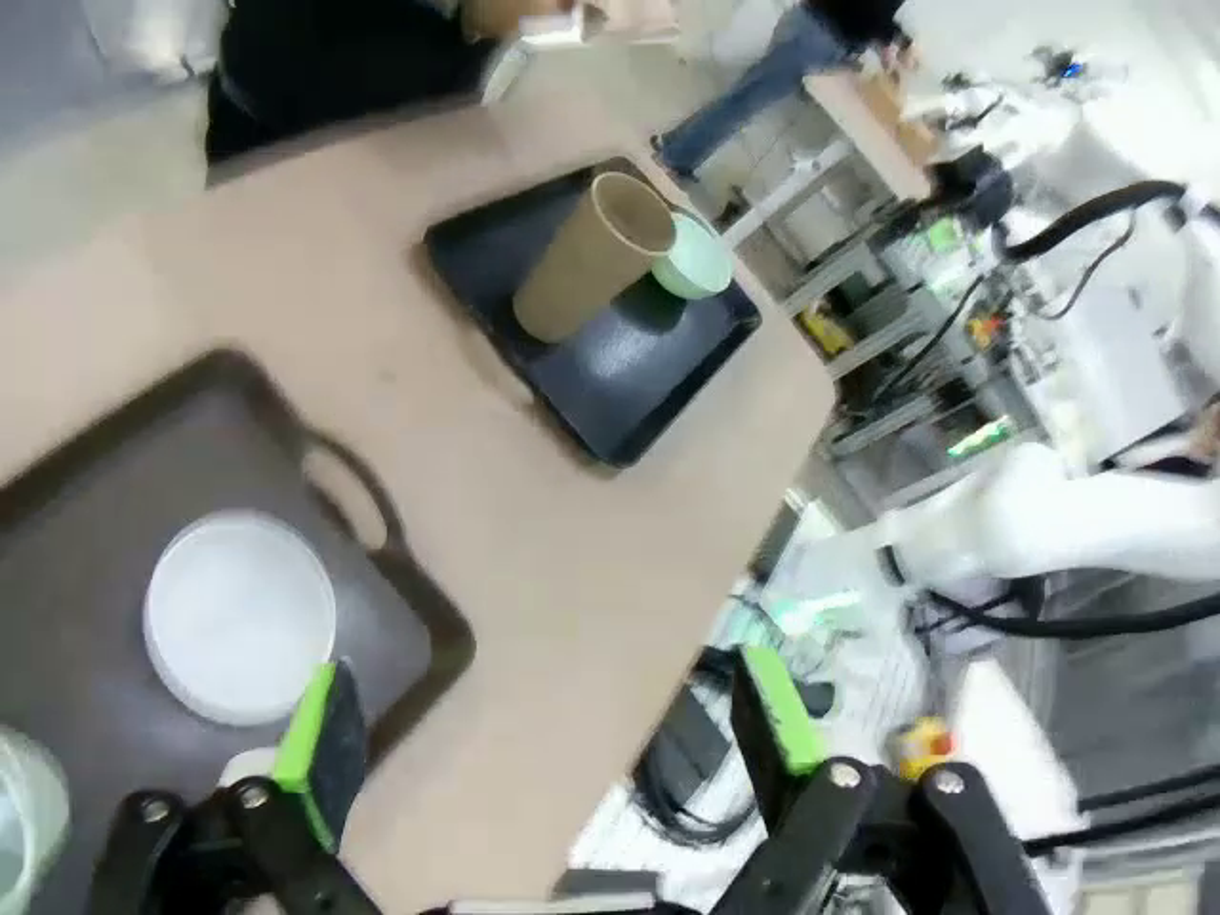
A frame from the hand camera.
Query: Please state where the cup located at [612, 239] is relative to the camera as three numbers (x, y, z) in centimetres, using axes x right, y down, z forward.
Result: (1.3, -18.2, 51.8)
